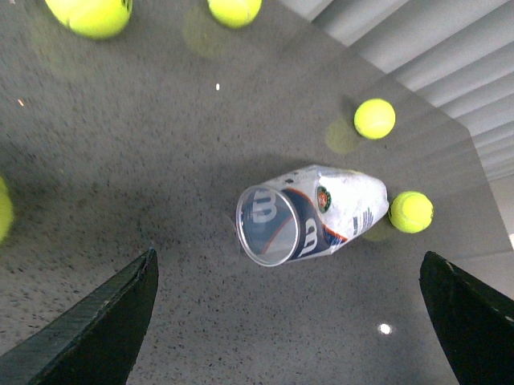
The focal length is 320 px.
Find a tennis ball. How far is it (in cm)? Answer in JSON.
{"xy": [375, 116], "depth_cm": 51.6}
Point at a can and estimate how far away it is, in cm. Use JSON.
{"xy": [299, 216], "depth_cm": 28.6}
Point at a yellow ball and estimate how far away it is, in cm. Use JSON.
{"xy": [95, 19], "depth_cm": 25.7}
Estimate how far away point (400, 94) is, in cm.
76.7
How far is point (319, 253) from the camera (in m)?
0.323
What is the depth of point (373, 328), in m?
0.417
